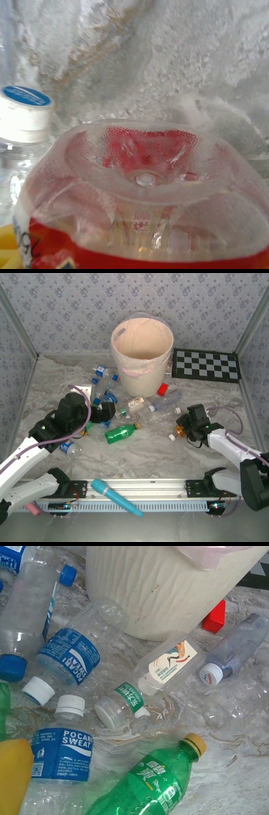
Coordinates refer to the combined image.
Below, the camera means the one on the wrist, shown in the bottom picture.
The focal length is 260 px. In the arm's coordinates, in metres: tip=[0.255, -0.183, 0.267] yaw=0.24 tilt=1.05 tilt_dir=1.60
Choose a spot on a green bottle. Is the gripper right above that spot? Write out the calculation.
Green bottle: pixel (149, 781)
Going straight down, the gripper lands at: (84, 799)
Gap right in the picture ≈ 0.057 m
Gap up in the picture ≈ 0.014 m
Picture right, in the arm's axes = (cos(yaw), sin(yaw)) = (cos(0.24), sin(0.24)) = (0.971, 0.238)
Picture up, in the arm's axes = (-sin(yaw), cos(yaw)) = (-0.238, 0.971)
Move = gap right × picture right + gap up × picture up = 0.057 × (0.971, 0.238) + 0.014 × (-0.238, 0.971) = (0.052, 0.027) m
Target = tip + move = (0.255, -0.183) + (0.052, 0.027) = (0.307, -0.156) m
Distance to move = √(0.052² + 0.027²) = 0.059 m
Lined up (within 0.02 m)? 0.059 ≥ 0.02, so no
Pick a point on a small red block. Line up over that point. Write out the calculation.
Small red block: pixel (214, 617)
Going straight down, the gripper lands at: (84, 799)
Gap right in the picture ≈ 0.175 m
Gap up in the picture ≈ 0.282 m
Picture right, in the arm's axes = (cos(yaw), sin(yaw)) = (cos(0.24), sin(0.24)) = (0.971, 0.238)
Picture up, in the arm's axes = (-sin(yaw), cos(yaw)) = (-0.238, 0.971)
Move = gap right × picture right + gap up × picture up = 0.175 × (0.971, 0.238) + 0.282 × (-0.238, 0.971) = (0.103, 0.315) m
Target = tip + move = (0.255, -0.183) + (0.103, 0.315) = (0.358, 0.132) m
Distance to move = √(0.103² + 0.315²) = 0.331 m
Lined up before moving (within 0.02 m)? 0.331 ≥ 0.02, so no
